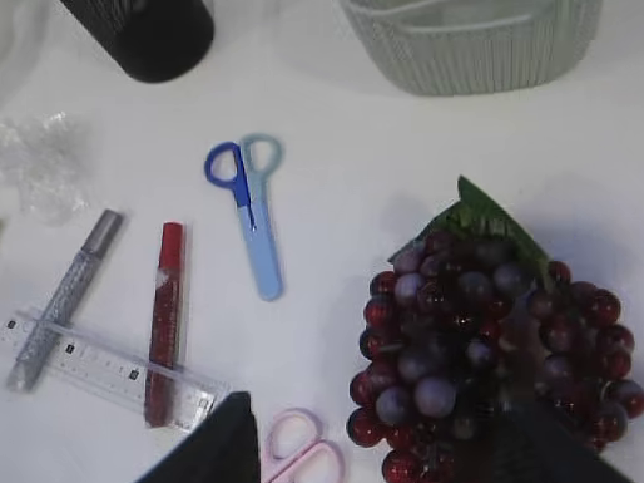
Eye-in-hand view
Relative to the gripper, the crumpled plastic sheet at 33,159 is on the left.
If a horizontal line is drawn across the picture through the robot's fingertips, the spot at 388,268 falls above it.
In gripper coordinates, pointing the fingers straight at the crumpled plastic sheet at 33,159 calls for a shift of 24.5 cm to the left and 3.9 cm down.
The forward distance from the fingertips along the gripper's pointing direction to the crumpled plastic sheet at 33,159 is 36.6 cm.
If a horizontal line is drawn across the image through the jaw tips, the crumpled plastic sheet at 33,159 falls above it.
